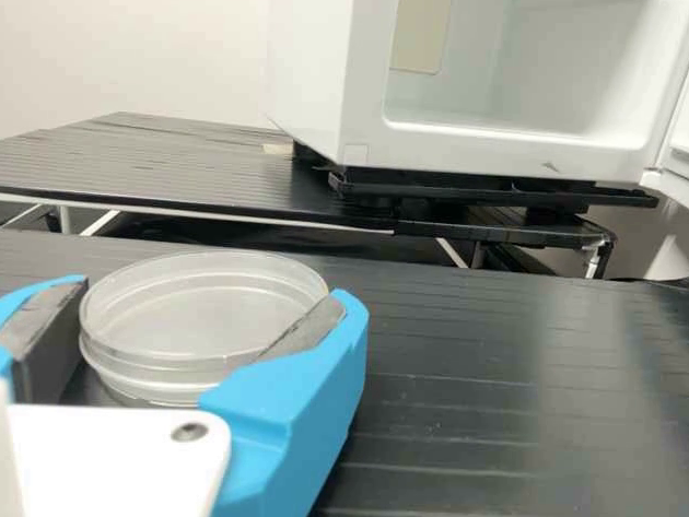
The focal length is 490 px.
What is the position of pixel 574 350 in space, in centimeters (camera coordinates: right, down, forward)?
(8.9, 3.6, 19.3)

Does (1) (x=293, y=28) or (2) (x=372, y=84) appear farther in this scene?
(1) (x=293, y=28)

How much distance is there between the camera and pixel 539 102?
45.3cm

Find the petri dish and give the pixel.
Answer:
(198, 314)

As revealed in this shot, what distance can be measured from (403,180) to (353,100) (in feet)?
0.206

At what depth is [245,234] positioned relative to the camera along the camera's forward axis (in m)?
0.331

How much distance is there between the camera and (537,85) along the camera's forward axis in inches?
17.95

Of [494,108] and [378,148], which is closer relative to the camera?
[378,148]

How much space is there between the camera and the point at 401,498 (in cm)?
11.8

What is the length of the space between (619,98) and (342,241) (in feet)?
0.779

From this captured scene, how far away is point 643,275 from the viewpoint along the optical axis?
39.0cm

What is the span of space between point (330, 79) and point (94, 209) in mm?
178

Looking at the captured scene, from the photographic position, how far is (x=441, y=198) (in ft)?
1.082

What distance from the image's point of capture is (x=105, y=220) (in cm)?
33.1

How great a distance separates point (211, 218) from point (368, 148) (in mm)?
116

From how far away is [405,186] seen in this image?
1.062 feet

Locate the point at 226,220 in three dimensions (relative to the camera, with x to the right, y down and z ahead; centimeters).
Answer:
(-8.0, -2.6, 33.4)
